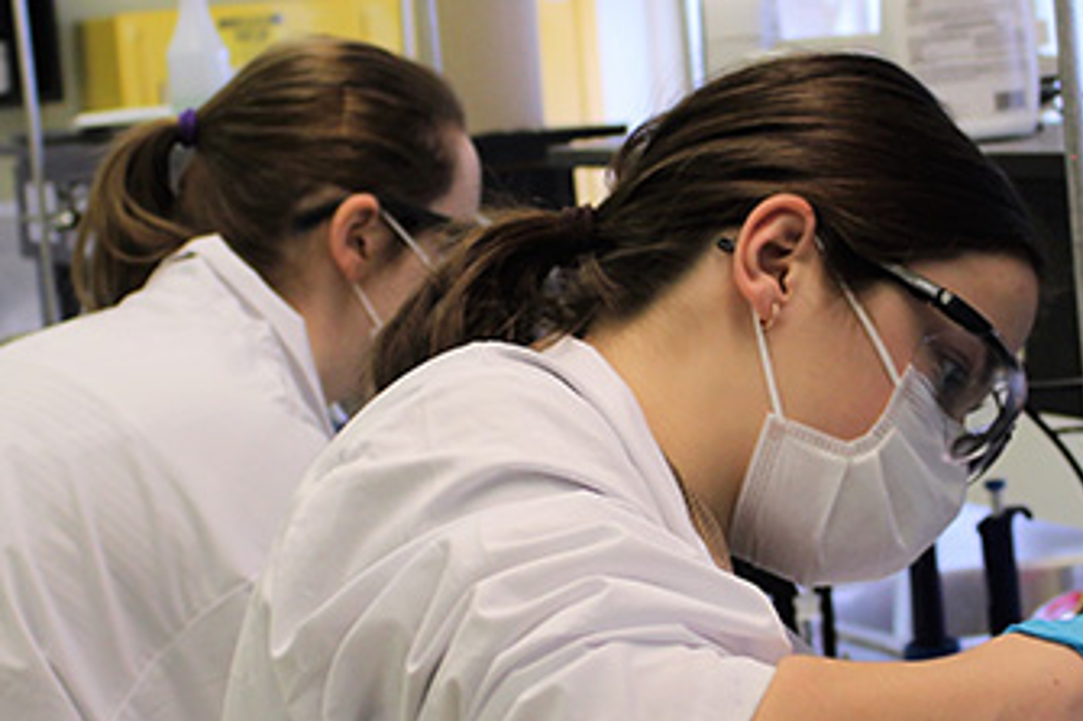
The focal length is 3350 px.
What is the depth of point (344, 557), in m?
1.33
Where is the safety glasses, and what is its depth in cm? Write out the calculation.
Location: (968, 373)
Opposite edges: (900, 266), (1000, 454)
Apparent size = sqrt((1000 - 900)^2 + (454 - 266)^2) = 213 px
True size ≈ 9.9 cm
Distance from the camera = focal length * true size / apparent size = 3350 * 9.9 / 213 = 155.7 cm
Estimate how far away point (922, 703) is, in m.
1.29
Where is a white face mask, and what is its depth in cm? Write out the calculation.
Location: (848, 486)
Opposite edges: (741, 557), (948, 418)
Apparent size = sqrt((948 - 741)^2 + (557 - 418)^2) = 249 px
True size ≈ 11.3 cm
Distance from the camera = focal length * true size / apparent size = 3350 * 11.3 / 249 = 152.0 cm
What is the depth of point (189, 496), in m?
1.95
